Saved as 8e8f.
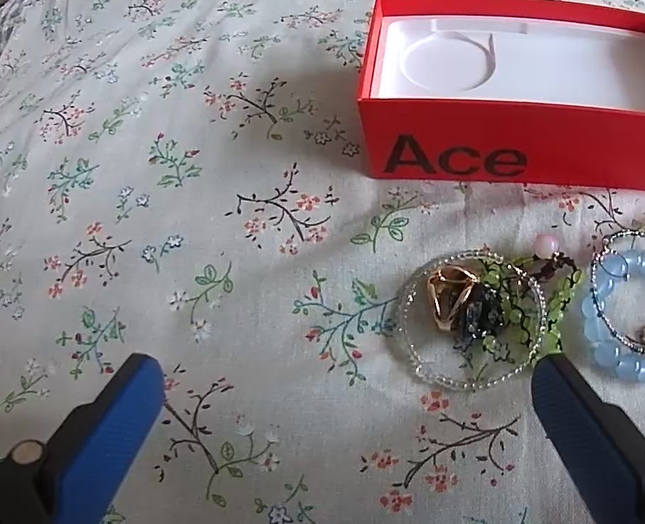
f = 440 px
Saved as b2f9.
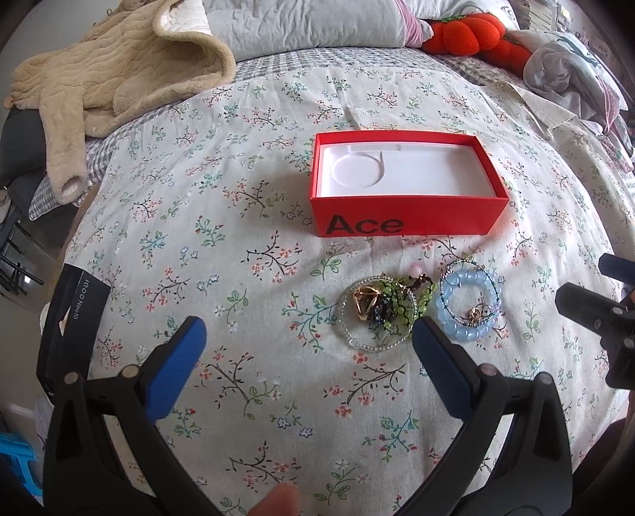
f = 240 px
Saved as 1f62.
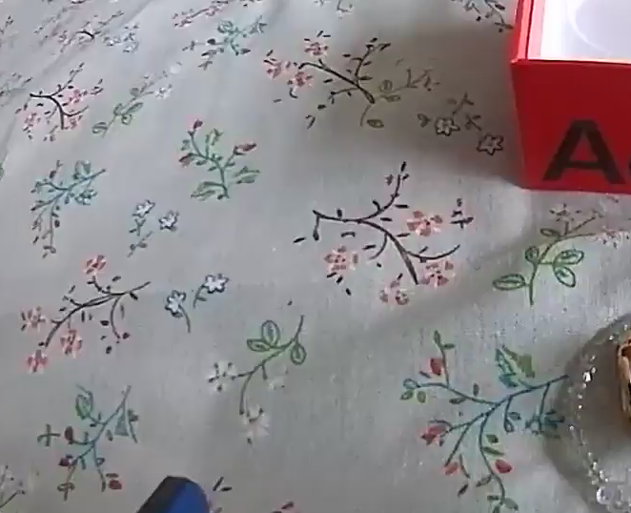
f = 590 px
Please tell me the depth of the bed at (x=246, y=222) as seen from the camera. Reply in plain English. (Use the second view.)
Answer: I'd say 0.255 metres.
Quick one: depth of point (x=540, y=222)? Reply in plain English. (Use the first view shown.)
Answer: It's about 0.192 metres away.
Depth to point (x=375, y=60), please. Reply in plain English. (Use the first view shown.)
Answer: Looks like 0.204 metres.
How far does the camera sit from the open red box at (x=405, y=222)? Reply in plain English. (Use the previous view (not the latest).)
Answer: I'd say 0.204 metres.
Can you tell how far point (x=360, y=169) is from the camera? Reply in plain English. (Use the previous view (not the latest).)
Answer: Approximately 0.229 metres.
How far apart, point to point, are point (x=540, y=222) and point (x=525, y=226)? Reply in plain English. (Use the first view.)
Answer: approx 0.008 metres
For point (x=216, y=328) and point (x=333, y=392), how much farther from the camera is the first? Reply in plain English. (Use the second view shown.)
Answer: Point (x=216, y=328) sits 0.041 metres further back.
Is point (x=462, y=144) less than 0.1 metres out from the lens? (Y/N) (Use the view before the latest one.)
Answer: N
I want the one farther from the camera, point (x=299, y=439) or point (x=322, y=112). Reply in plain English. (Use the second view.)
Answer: Point (x=322, y=112), by depth.
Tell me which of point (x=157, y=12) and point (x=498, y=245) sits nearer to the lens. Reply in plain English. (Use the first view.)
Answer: Should be point (x=498, y=245).
